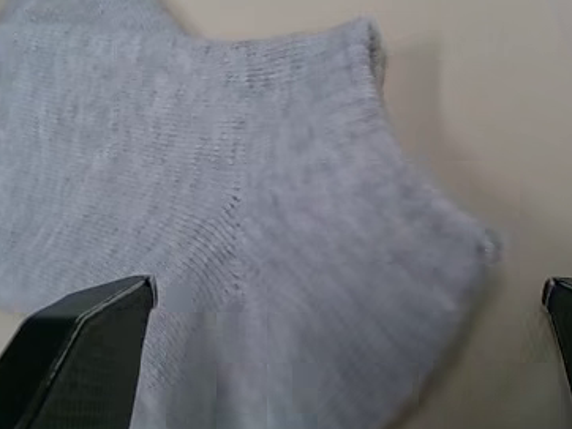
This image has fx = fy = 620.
- What is the direct line distance between the spot at pixel (490,82) and the socks at (209,221)? Answer in inches.
- about 2.4 inches
- Camera distance of the socks at (209,221)? Answer in inches.
- about 4.9 inches
- Distance of the spot at pixel (490,82) from camera < 2 inches? Answer yes or no.
- no
- please estimate depth for the spot at pixel (444,21)
Answer in inches.
- about 4.9 inches
- Give an estimate of the distance between the spot at pixel (444,21) and the spot at pixel (370,38). Answer in inches.
- about 0.7 inches
